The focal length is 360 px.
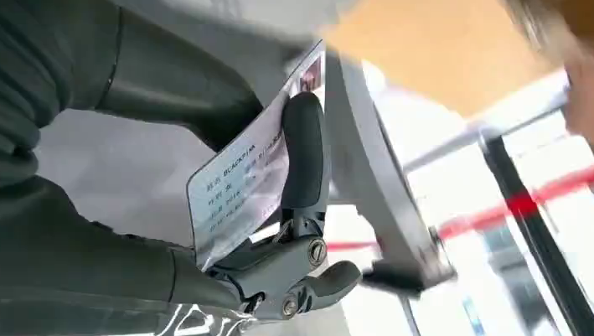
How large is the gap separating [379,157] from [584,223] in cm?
259.0

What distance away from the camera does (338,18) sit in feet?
0.942

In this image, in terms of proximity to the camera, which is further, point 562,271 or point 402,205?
point 562,271

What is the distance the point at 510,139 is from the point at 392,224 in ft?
9.607

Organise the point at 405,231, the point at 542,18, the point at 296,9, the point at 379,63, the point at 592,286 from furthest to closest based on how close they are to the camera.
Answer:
the point at 592,286
the point at 405,231
the point at 379,63
the point at 296,9
the point at 542,18

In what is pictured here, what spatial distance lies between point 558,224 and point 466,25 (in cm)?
346.9

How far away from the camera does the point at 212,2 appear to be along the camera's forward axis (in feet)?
0.682

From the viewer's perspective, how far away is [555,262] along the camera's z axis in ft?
9.505

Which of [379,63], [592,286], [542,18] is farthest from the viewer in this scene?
[592,286]

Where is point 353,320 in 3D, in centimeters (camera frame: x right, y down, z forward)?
(50.7, 136.6, 321.9)

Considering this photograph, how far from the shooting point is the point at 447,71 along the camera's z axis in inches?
17.30

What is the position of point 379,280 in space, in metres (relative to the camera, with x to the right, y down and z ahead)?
(0.267, 0.367, 1.181)

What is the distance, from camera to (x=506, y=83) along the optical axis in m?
0.540

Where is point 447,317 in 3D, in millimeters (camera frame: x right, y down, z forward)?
(1491, 1487, 3572)

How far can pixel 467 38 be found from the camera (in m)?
0.382

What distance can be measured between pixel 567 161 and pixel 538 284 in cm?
109.2

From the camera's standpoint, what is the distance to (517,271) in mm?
3240

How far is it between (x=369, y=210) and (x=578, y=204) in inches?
106.85

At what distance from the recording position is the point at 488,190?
3.546m

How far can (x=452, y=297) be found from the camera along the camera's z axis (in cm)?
357.0

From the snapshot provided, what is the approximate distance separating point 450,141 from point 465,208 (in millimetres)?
792

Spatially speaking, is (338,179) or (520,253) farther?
(520,253)
